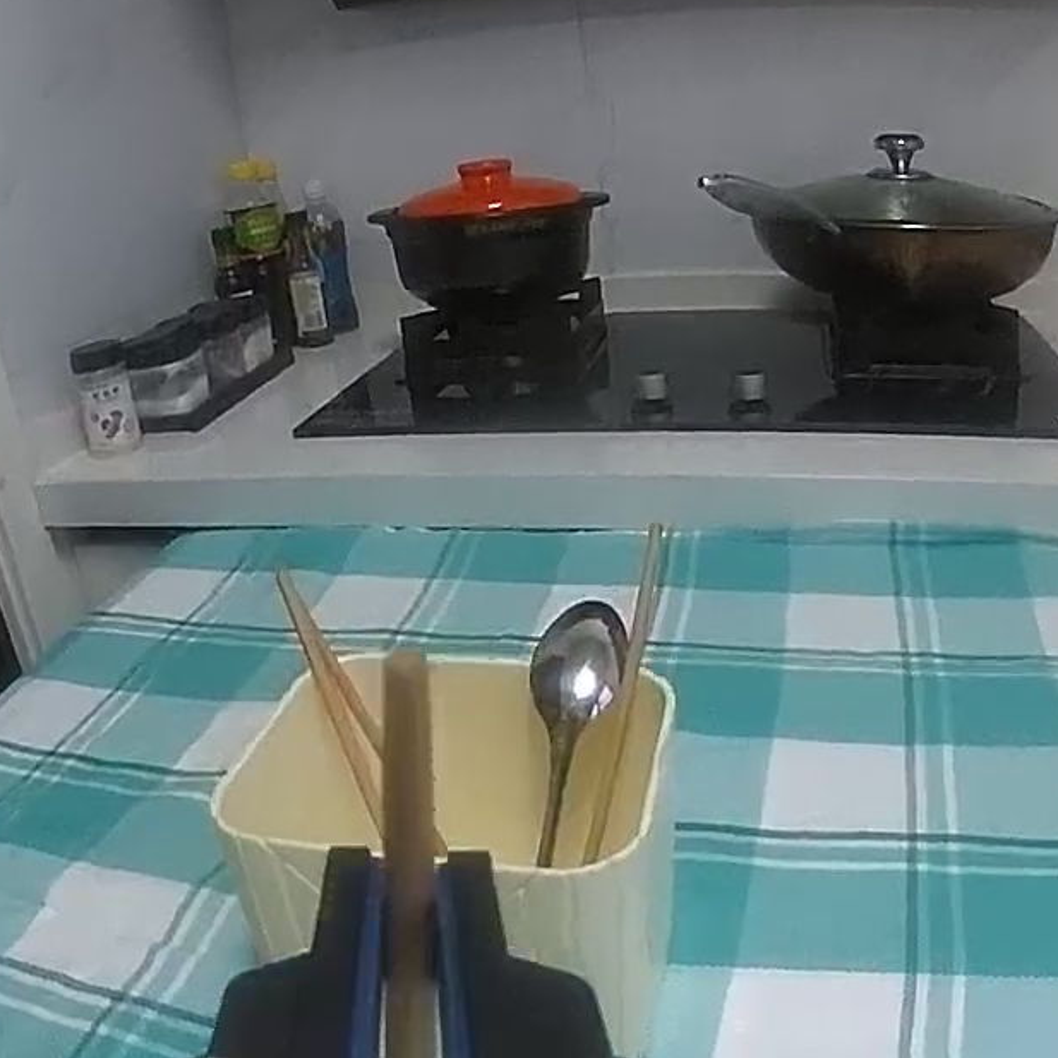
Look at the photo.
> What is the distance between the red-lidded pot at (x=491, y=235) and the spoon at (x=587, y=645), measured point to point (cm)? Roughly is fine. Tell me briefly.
I'd say 65 cm.
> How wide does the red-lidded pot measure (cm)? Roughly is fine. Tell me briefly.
The red-lidded pot: about 20 cm.
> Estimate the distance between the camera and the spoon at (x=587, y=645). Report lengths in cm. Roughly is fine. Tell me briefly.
It's 43 cm away.
